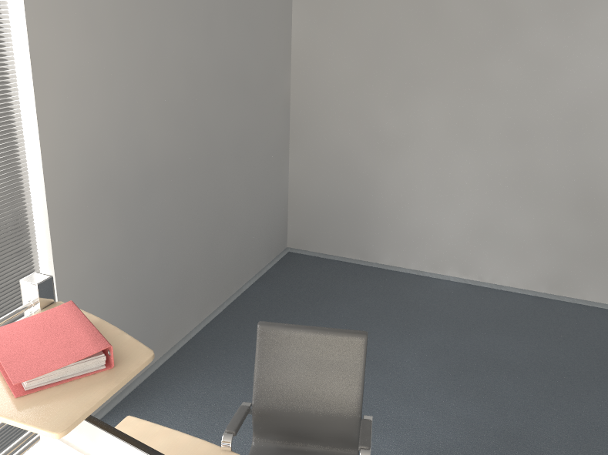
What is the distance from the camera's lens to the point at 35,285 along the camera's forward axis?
6.99ft

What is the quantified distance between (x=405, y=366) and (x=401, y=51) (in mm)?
2540

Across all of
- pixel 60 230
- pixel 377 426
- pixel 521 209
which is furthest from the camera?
pixel 521 209

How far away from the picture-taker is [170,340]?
4710mm

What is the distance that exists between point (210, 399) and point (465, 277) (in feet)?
8.92

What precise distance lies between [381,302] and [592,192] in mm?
1851

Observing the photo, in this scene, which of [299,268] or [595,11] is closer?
[595,11]

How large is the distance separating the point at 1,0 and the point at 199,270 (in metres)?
2.42

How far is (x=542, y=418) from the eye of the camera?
4.15m

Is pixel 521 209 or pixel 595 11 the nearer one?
pixel 595 11

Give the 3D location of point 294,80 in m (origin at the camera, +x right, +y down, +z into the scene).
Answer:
(-0.08, -1.28, 5.97)

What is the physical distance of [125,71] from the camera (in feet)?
12.4

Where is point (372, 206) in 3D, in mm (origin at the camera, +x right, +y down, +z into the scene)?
(609, -184, 6080)

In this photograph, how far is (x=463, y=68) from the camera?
5.42m

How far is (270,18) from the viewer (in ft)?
17.7

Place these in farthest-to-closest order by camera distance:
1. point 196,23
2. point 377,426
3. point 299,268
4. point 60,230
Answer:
point 299,268 → point 196,23 → point 377,426 → point 60,230

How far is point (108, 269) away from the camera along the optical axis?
390 centimetres

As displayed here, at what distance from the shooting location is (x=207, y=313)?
5.18m

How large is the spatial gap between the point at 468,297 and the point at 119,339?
4162 mm

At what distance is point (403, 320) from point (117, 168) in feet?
8.34

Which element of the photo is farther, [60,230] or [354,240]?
[354,240]

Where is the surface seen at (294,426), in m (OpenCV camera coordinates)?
(-0.04, 0.88, 3.01)

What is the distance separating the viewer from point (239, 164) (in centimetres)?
529
